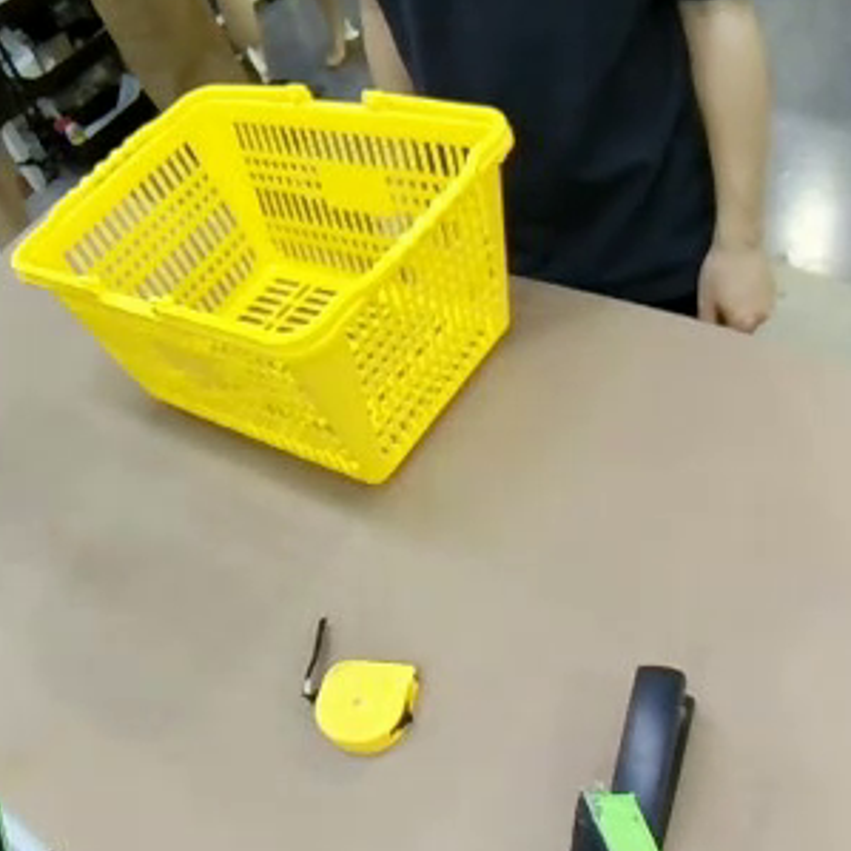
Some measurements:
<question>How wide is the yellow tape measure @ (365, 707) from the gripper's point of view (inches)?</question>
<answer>approximately 2.5 inches</answer>
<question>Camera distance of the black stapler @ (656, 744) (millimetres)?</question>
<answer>approximately 513 millimetres</answer>
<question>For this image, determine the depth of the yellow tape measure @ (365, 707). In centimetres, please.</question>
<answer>approximately 63.0 centimetres</answer>
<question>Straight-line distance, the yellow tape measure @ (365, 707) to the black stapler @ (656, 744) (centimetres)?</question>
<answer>approximately 18.7 centimetres</answer>
